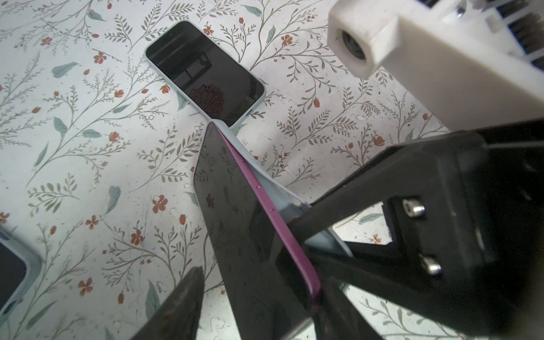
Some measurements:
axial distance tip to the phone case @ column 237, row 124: 15 centimetres
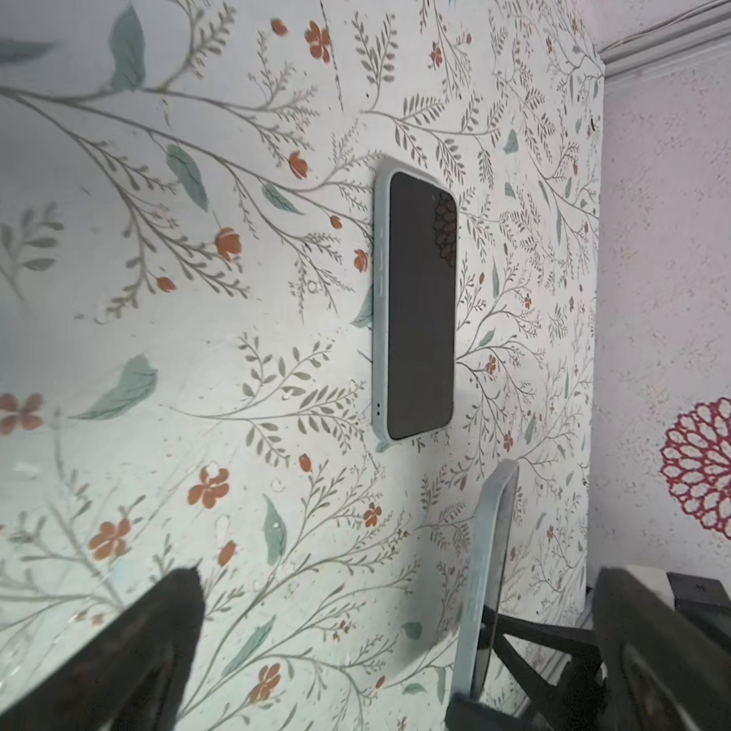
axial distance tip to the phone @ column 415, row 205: 20 centimetres
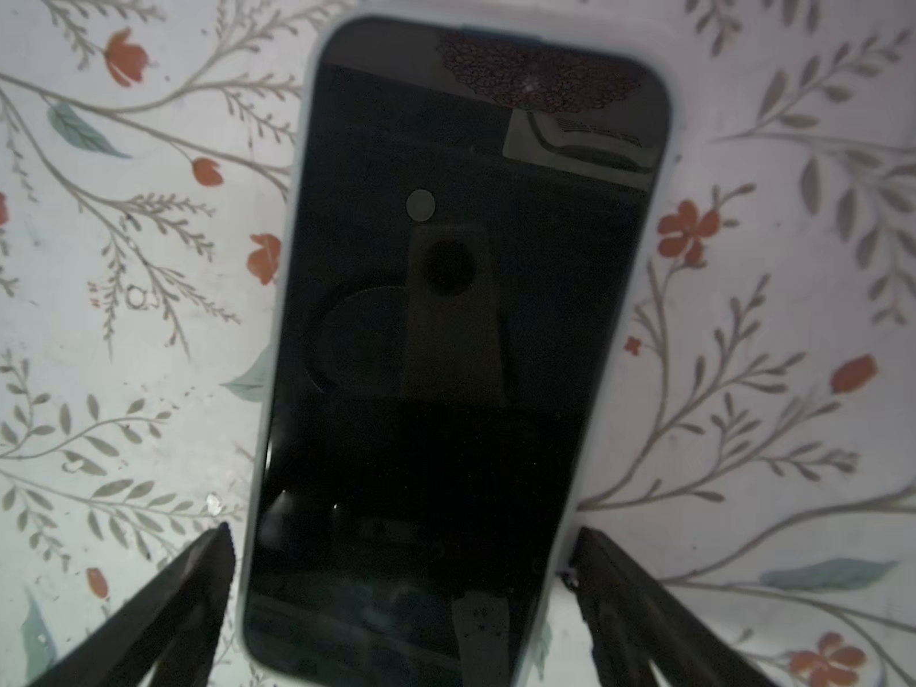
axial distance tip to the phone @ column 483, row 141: 2 centimetres
